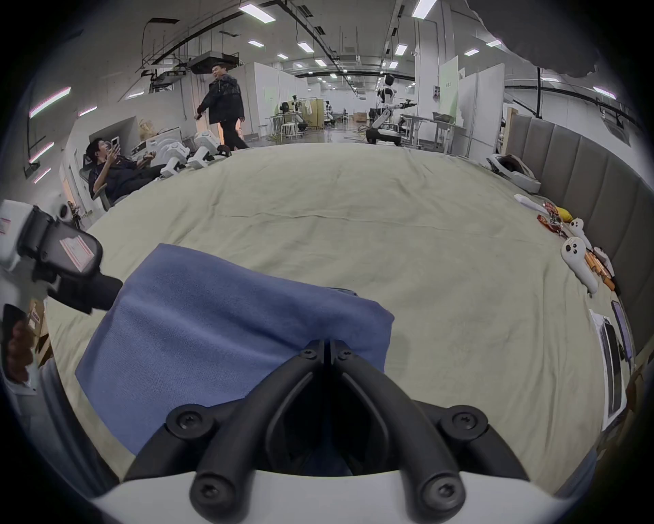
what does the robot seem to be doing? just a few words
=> handling or folding cloth on a bed
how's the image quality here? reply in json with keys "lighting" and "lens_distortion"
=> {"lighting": "indoor overhead lights, a bit dim", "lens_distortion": "strong fisheye with dark corners"}
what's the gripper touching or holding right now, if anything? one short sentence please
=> the gripper's closed fingers are over a piece of blue fabric, and they seem to be touching or pinching it.
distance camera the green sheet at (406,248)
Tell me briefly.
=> The z-distance from the camera to the green sheet at (406,248) is 0.207 m.
